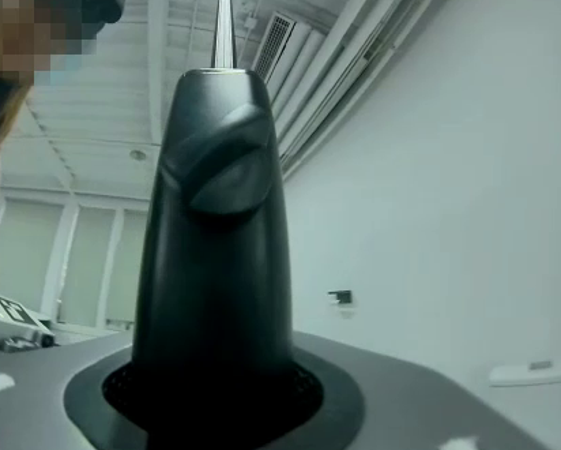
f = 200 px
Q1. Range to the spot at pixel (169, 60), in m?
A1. 1.192 m

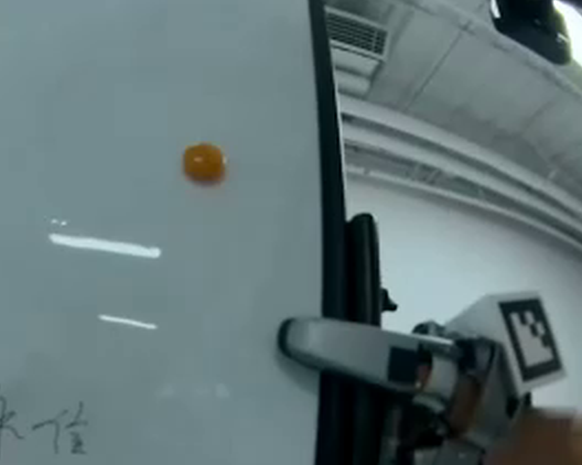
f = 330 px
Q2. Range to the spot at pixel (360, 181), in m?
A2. 2.171 m

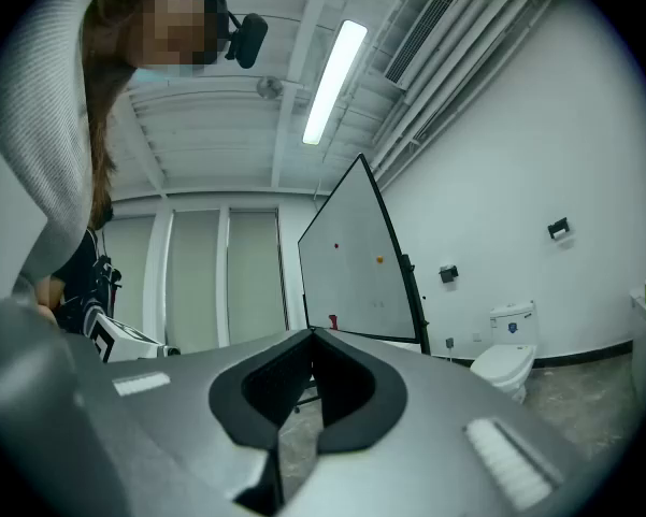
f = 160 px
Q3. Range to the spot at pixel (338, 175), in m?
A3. 2.235 m

